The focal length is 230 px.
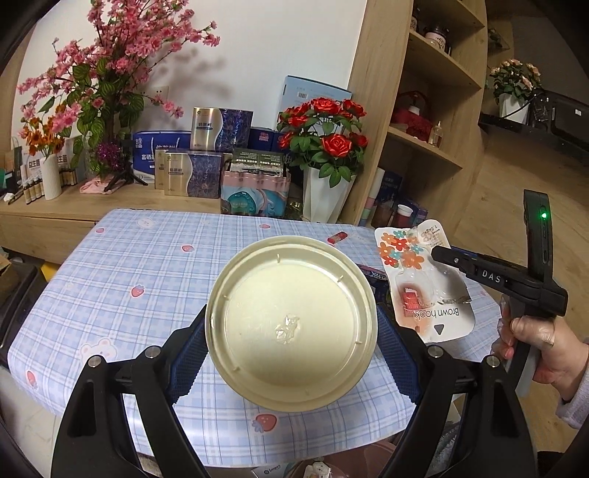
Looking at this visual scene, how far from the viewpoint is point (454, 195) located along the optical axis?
0.749m

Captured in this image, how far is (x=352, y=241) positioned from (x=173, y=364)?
627mm

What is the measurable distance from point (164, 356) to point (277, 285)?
0.071 metres

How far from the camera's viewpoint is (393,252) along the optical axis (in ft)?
0.880

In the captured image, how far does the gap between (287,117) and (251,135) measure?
0.171m

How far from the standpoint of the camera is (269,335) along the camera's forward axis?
110 millimetres

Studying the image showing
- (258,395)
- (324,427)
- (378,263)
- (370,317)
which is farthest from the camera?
(378,263)

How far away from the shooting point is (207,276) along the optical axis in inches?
15.86

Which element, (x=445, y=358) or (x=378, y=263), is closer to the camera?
(x=445, y=358)

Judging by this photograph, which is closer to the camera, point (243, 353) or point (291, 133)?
point (243, 353)

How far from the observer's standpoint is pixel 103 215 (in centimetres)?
54.9

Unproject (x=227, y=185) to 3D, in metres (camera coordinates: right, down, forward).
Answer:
(-0.190, -0.170, 0.624)

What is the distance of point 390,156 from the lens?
0.975 metres

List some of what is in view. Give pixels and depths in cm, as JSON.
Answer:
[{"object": "round cream bowl", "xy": [291, 324], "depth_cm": 11.5}]

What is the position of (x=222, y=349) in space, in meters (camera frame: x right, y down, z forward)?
(-0.034, 0.051, 0.097)

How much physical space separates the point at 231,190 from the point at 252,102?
18.25 inches

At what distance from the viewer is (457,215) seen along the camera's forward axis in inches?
31.49

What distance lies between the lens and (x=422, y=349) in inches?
2.84
